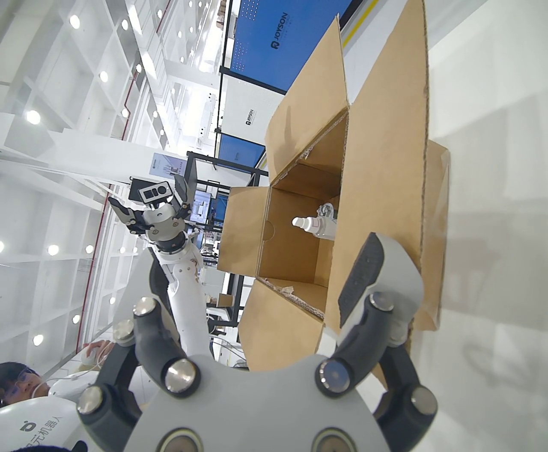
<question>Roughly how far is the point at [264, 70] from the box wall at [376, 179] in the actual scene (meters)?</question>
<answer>~3.02 m</answer>
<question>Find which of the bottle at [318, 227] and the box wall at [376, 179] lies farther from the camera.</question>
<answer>the bottle</answer>
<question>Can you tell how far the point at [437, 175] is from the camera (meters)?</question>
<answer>~0.24 m</answer>
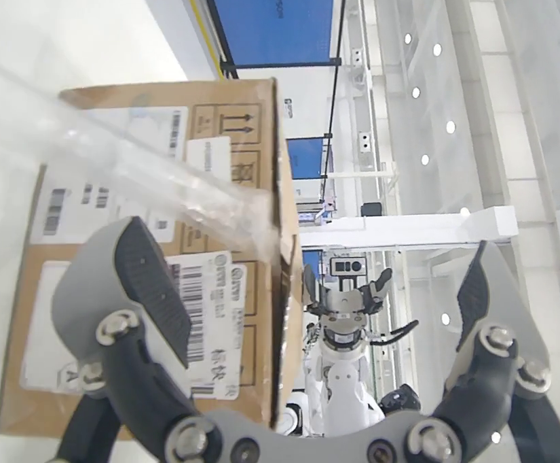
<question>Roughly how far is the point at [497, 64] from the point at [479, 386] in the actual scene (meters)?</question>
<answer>~6.40 m</answer>
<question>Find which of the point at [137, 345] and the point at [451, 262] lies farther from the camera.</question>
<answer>the point at [451, 262]</answer>
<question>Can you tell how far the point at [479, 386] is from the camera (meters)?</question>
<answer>~0.07 m</answer>
